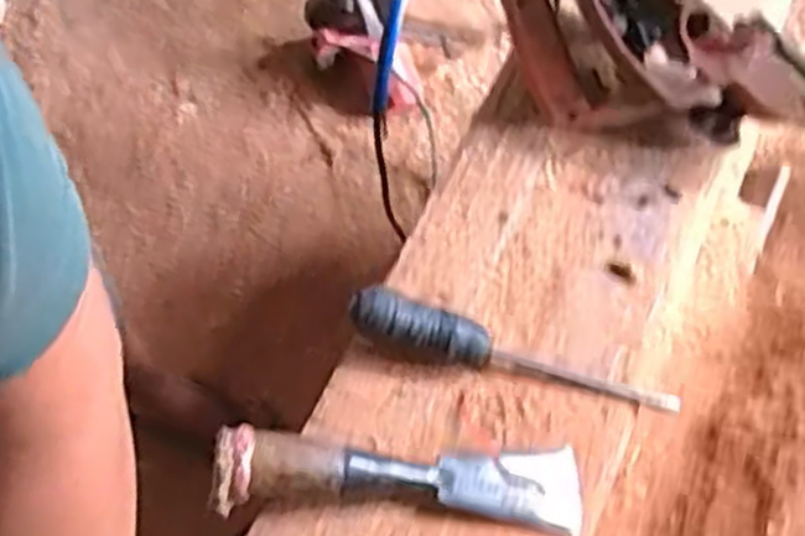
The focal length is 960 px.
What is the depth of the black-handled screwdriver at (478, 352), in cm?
66.6
